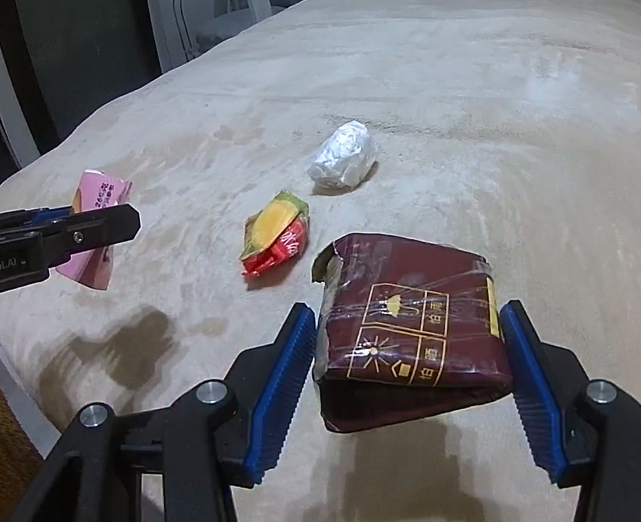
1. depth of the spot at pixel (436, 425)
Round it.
19 centimeters
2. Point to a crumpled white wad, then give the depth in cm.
(341, 165), 32 centimeters
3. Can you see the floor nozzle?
nope
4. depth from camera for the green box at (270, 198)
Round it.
I'd need a view that shows the green box, and this one doesn't.
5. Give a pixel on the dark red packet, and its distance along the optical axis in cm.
(408, 330), 11 centimeters
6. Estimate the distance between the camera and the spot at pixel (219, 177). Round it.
39 centimeters
